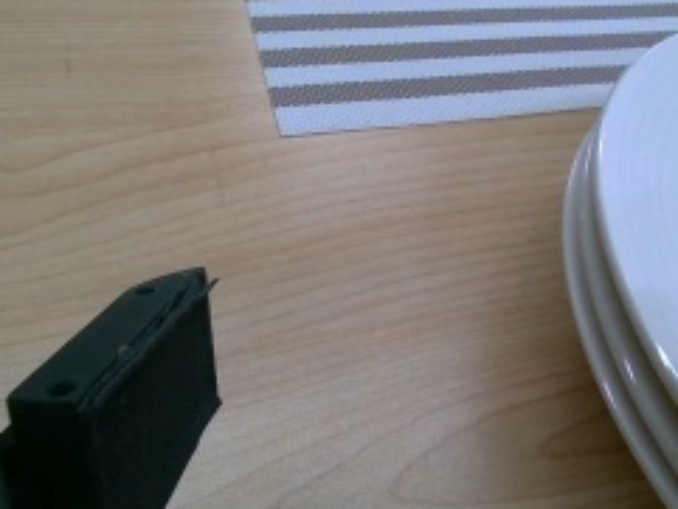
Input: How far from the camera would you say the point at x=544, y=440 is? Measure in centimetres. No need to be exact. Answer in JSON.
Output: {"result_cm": 15}
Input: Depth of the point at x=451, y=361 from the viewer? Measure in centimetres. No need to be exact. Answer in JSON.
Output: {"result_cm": 16}
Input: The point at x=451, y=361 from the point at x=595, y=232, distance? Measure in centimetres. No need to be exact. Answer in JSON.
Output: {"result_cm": 5}
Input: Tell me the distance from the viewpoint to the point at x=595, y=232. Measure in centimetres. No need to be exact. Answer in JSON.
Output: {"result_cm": 13}
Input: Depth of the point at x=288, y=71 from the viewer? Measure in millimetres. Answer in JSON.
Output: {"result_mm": 227}
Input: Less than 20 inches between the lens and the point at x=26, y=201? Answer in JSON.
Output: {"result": true}
